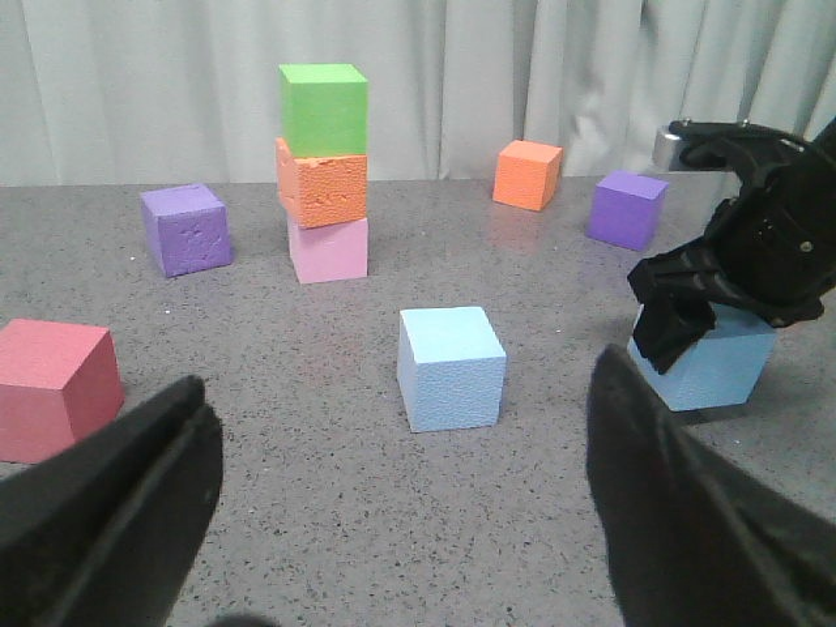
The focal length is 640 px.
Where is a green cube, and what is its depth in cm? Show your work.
Pixel: (323, 94)
Endpoints: (323, 64), (323, 156)
Apparent size = 156 - 64 = 92 px
Real size ≈ 7.7 cm
Distance from the camera = focal length * real size / apparent size = 640 * 7.7 / 92 = 53.6 cm
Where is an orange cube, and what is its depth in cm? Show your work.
Pixel: (527, 163)
Endpoints: (521, 206), (532, 142)
Apparent size = sqrt((532 - 521)^2 + (206 - 142)^2) = 65 px
Real size ≈ 7.8 cm
Distance from the camera = focal length * real size / apparent size = 640 * 7.8 / 65 = 76.8 cm
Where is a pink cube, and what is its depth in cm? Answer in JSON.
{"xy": [327, 254], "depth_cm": 56.8}
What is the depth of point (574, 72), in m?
0.806
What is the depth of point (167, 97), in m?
0.708
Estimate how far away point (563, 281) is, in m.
0.610
